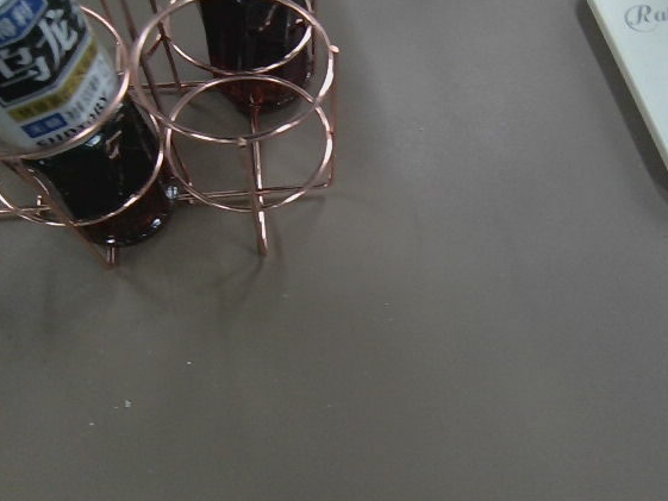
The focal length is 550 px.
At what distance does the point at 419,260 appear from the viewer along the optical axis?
13.17 inches

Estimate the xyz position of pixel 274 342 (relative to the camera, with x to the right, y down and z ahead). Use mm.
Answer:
(-33, 51, 310)

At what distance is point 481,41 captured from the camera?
0.411m

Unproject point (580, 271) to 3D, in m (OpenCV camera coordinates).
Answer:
(0.151, 0.013, 0.335)

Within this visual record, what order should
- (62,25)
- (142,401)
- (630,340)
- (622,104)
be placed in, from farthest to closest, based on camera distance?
(622,104), (630,340), (142,401), (62,25)

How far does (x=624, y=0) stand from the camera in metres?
0.428

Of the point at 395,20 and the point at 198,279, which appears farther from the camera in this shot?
the point at 395,20

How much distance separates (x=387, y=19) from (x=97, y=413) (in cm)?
33.0

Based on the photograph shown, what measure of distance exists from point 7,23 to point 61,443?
0.204 metres

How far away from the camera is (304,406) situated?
0.971ft

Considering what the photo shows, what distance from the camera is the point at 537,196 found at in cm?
35.6

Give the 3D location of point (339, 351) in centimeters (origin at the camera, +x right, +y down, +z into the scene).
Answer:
(0.3, 5.7, 30.9)

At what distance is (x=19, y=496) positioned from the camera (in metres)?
0.272

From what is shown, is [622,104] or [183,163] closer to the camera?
[183,163]

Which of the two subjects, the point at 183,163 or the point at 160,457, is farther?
the point at 183,163

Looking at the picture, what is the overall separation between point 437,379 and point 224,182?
6.93 inches

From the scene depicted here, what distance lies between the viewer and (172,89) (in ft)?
1.240

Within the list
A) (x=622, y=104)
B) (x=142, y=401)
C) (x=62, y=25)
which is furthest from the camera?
(x=622, y=104)

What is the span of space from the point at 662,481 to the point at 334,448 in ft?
0.572

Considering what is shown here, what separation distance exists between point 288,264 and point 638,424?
0.704 ft

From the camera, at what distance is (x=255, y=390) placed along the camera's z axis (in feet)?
0.979

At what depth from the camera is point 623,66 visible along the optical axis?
1.313ft

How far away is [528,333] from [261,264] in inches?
6.32
